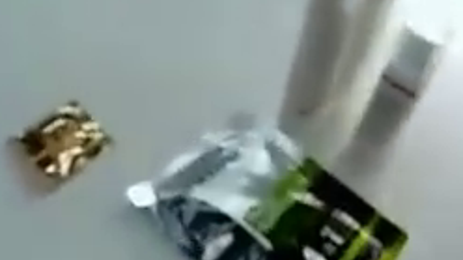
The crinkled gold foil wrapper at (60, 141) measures 2.3 inches across.
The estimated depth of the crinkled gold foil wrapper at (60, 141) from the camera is 11.2 inches.
